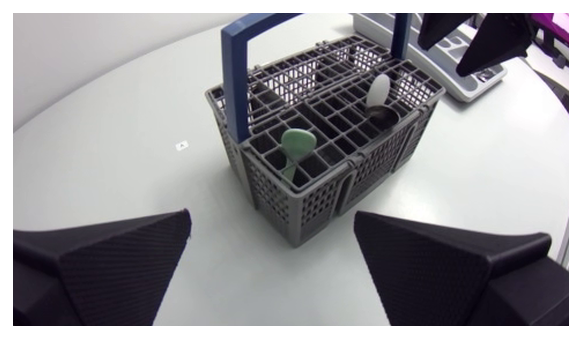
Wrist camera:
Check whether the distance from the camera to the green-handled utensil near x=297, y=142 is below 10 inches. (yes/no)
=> Yes.
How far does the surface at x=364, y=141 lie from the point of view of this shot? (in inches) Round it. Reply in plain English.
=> Roughly 8 inches.
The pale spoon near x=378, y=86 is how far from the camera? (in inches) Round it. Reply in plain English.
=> I'd estimate 8 inches.
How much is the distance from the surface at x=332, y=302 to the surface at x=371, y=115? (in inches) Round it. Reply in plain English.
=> Roughly 7 inches.
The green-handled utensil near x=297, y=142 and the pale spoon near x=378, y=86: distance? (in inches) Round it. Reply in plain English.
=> Looks like 4 inches.
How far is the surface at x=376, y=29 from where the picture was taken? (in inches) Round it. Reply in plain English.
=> About 20 inches from the camera.
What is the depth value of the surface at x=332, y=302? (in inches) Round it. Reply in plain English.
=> Its depth is about 9 inches.
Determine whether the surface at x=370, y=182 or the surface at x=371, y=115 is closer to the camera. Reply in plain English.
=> The surface at x=371, y=115 is in front.
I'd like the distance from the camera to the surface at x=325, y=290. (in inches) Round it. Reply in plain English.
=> About 10 inches from the camera.
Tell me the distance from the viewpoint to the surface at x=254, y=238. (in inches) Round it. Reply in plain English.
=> 11 inches from the camera.
